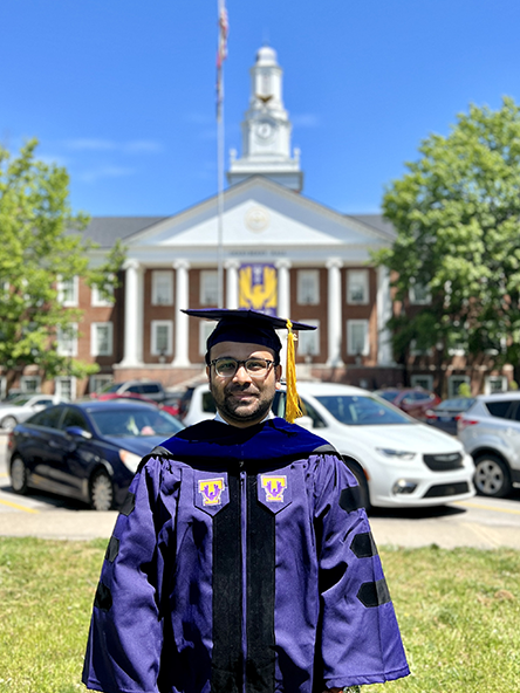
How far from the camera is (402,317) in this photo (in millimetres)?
41948

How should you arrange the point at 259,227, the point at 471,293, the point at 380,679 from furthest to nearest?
1. the point at 259,227
2. the point at 471,293
3. the point at 380,679

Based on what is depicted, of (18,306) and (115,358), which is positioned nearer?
(18,306)

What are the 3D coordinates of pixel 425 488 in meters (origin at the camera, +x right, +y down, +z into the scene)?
(2.08, 1.79, 9.46)

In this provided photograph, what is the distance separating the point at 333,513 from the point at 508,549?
5.79 meters

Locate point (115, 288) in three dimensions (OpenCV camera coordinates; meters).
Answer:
(-10.15, -4.06, 52.54)

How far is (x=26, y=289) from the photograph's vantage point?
129 ft

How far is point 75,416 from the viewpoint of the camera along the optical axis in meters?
10.8

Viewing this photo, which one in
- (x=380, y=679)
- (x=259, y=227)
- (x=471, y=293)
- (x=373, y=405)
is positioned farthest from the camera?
(x=259, y=227)

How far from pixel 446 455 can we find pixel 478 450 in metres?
2.05

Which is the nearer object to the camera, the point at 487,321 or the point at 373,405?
the point at 373,405

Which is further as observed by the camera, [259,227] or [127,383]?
[259,227]

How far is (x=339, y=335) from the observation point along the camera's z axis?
50.7 metres

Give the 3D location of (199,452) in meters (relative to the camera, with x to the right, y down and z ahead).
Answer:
(-0.18, 0.31, 2.21)

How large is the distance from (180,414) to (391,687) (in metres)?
9.90

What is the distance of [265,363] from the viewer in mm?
2393

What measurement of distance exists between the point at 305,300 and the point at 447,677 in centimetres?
4895

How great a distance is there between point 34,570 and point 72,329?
38.3m

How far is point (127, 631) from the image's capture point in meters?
2.04

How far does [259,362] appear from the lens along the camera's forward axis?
2.38 m

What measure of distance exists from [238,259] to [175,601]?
49.9 meters

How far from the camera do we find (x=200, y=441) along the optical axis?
224 centimetres

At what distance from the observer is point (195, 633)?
2.09 meters
